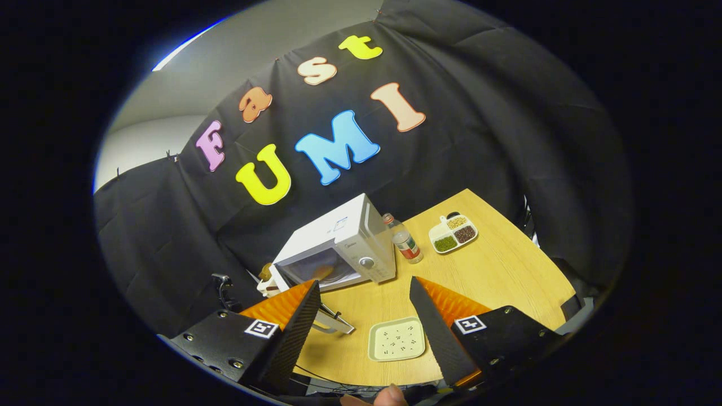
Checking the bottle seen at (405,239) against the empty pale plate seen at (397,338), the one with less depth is the empty pale plate.
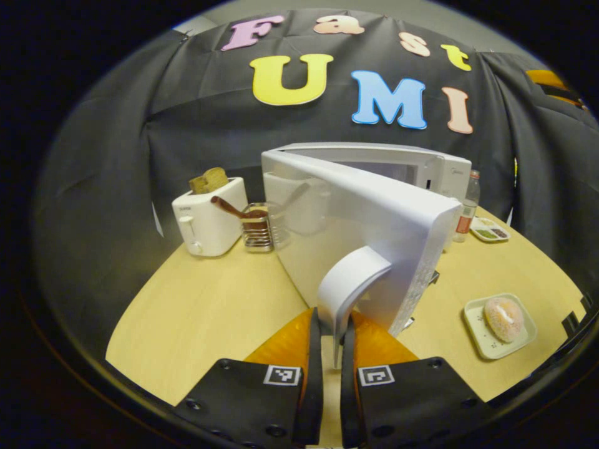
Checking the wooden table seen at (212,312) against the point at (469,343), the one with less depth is the point at (469,343).
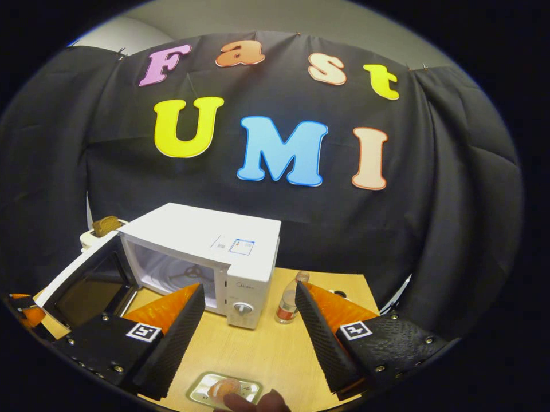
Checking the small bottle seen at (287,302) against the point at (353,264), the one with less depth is the small bottle seen at (287,302).
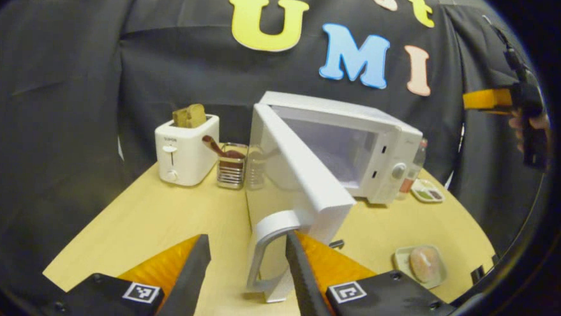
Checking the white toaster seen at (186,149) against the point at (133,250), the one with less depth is the point at (133,250).
